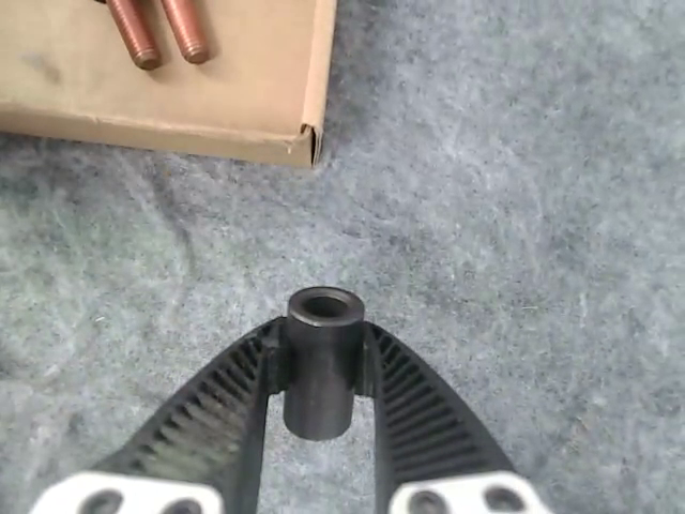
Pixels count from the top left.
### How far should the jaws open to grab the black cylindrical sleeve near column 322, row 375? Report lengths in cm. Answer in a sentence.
The black cylindrical sleeve near column 322, row 375 is approximately 1.8 centimeters in width.

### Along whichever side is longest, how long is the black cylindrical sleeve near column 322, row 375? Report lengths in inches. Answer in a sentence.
The true length of the black cylindrical sleeve near column 322, row 375, not its pixel size, is 1.6 inches.

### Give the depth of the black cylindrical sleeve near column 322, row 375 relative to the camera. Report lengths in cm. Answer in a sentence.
From the viewpoint of this photo, the black cylindrical sleeve near column 322, row 375 is 12.0 centimeters away.

